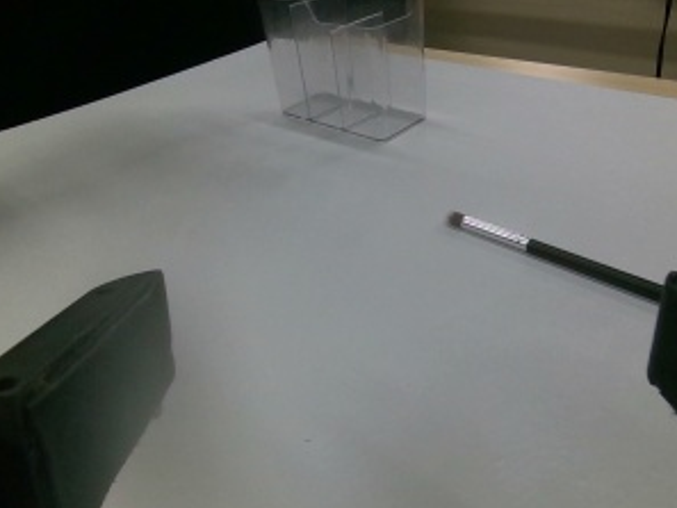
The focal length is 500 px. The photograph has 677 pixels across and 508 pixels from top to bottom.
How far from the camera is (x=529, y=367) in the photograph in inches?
7.85

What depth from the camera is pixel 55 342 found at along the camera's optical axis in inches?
2.59

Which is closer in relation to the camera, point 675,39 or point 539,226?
point 539,226

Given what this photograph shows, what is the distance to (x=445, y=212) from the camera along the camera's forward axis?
297 millimetres

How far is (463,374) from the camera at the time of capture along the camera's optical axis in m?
0.20

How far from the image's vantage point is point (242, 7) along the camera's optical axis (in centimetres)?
91.0

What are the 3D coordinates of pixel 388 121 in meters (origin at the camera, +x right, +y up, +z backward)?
(0.039, 0.103, -0.383)

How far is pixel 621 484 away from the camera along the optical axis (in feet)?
0.51

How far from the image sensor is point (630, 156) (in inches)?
12.57

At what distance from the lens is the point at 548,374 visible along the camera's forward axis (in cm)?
19.5

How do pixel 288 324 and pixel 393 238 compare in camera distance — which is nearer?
pixel 288 324

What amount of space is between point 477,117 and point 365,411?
0.946 feet

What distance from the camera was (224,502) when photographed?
6.87 inches

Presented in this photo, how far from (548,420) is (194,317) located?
170 mm

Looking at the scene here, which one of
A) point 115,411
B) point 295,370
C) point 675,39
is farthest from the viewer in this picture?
point 675,39

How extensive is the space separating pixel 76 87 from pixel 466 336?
28.68 inches

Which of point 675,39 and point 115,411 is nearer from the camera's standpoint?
point 115,411

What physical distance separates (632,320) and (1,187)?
0.46 m

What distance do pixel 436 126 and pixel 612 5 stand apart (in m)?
1.24

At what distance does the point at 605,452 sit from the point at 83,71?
803mm

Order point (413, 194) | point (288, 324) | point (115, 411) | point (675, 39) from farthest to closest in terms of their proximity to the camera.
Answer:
point (675, 39), point (413, 194), point (288, 324), point (115, 411)

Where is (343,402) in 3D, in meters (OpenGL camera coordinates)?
(0.002, -0.060, -0.200)

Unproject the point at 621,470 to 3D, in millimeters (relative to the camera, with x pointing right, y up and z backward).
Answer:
(95, -73, -160)
